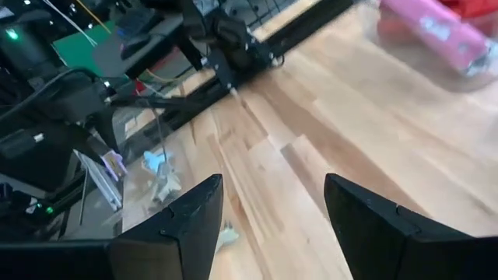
Q: Tell me the end-effector-frame translation to the pink stapler. Answer in cm.
A: Right by 22.0 cm, then up by 6.5 cm, then forward by 21.9 cm
